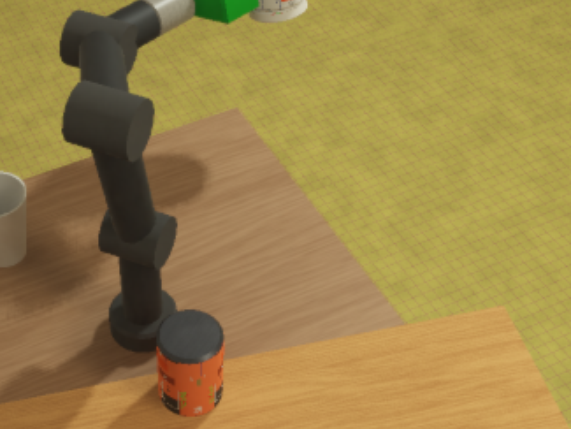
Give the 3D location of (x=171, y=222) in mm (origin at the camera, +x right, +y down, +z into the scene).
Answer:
(-125, 9, 1257)

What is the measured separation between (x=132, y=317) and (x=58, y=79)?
1.651m

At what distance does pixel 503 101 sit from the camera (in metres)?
2.896

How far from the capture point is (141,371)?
134.4 centimetres

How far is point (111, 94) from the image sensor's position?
42.04 inches

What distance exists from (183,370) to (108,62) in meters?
0.337

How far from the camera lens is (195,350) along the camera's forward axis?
1233mm

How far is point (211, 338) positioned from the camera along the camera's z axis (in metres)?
1.246

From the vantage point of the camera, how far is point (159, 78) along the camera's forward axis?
289.8cm

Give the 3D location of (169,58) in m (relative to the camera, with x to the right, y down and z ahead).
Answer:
(-0.297, -0.398, 2.952)

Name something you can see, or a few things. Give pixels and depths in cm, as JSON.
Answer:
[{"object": "can", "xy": [190, 363], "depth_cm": 122.6}]

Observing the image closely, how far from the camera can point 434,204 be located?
8.668 ft

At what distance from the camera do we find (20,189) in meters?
1.410

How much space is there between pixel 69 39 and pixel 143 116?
0.214 metres
